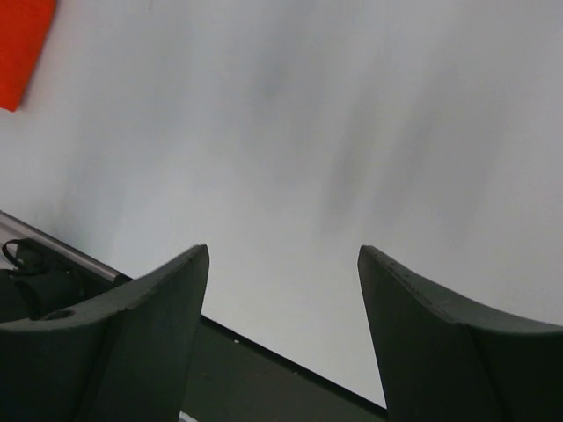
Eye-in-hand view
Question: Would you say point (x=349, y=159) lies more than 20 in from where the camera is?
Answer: No

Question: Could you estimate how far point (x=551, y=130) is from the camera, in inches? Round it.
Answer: Roughly 11 in from the viewpoint.

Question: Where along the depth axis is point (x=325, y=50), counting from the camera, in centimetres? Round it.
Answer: Approximately 32 cm.

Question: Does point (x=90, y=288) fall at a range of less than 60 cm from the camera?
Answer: Yes

